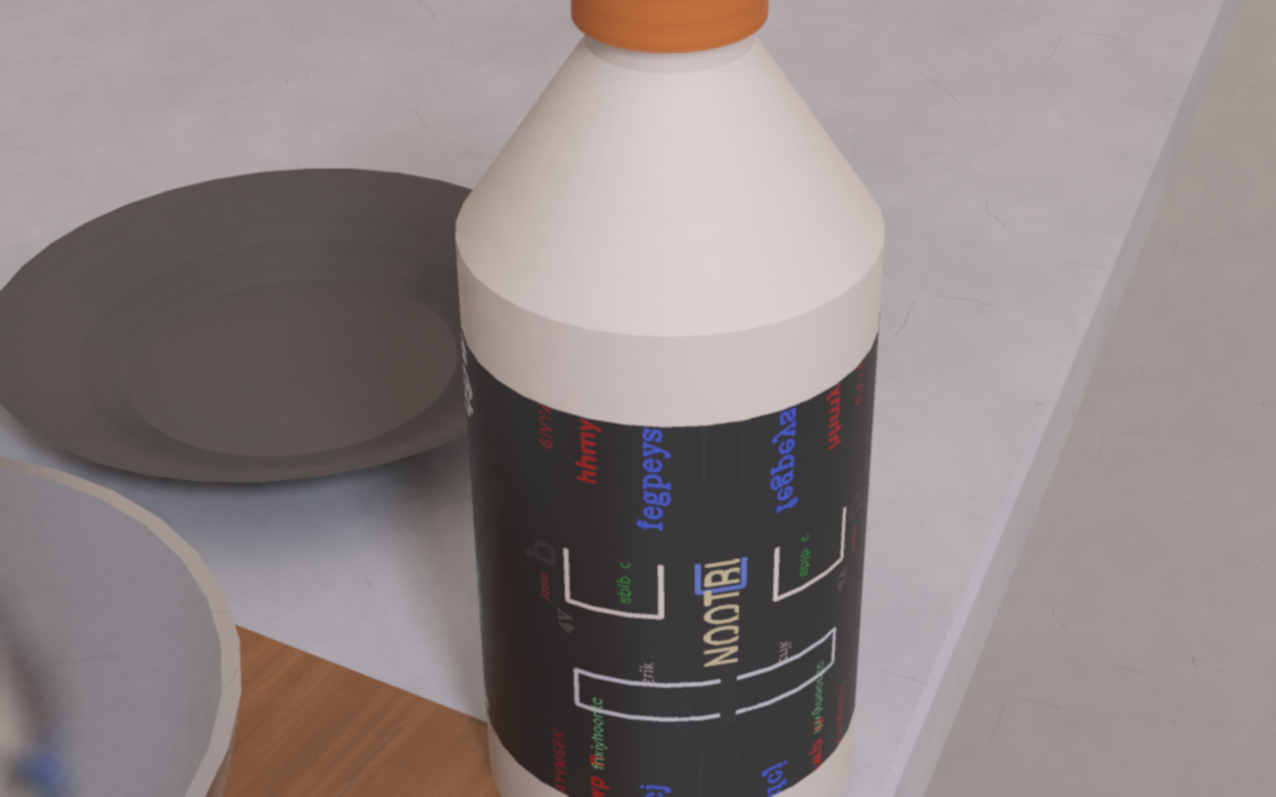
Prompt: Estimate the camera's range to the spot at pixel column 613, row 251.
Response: 31.5 cm

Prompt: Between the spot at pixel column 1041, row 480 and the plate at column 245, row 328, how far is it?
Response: 19.8 cm

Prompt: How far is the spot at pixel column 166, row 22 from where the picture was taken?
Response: 69.0 cm

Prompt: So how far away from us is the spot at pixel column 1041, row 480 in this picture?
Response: 50.7 cm

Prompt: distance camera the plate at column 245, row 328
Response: 52.5 cm

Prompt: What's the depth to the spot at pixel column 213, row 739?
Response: 32.6 cm

